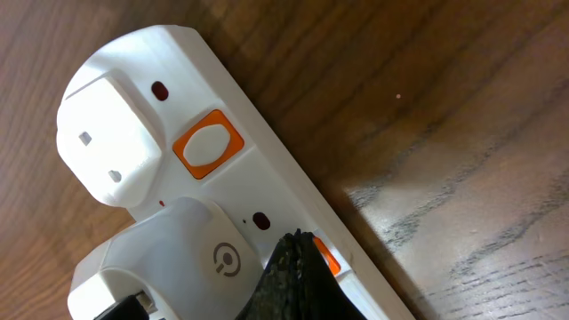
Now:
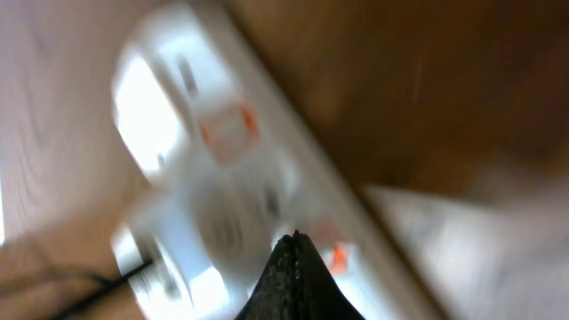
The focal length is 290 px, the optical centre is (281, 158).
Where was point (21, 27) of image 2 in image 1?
out of view
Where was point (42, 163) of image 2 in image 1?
out of view
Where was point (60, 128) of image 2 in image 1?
out of view
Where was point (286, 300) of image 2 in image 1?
on the gripper
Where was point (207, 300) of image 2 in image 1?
out of view
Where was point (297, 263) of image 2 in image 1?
on the gripper
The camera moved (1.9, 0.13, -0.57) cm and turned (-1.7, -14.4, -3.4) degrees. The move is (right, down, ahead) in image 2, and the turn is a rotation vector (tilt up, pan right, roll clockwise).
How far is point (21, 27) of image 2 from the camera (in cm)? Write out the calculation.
Same point in image 1: out of view, so can't triangulate
Depth ~ 24.1 cm
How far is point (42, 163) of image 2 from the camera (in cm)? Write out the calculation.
Same point in image 1: out of view, so can't triangulate
Depth ~ 34.3 cm
